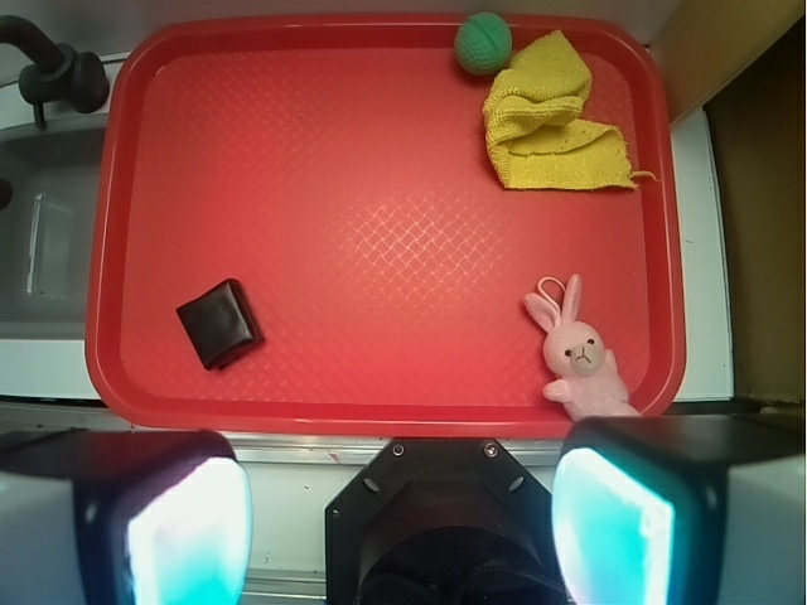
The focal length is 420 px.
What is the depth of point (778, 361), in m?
0.25
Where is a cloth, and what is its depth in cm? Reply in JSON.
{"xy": [549, 120], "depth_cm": 27.8}
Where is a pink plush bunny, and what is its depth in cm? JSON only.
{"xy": [580, 354], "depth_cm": 26.7}
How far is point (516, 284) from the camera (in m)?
0.29
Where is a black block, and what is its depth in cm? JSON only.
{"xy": [217, 323], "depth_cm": 28.0}
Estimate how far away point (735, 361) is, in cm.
28.9
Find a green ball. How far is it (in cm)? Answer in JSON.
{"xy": [482, 42], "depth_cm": 27.4}
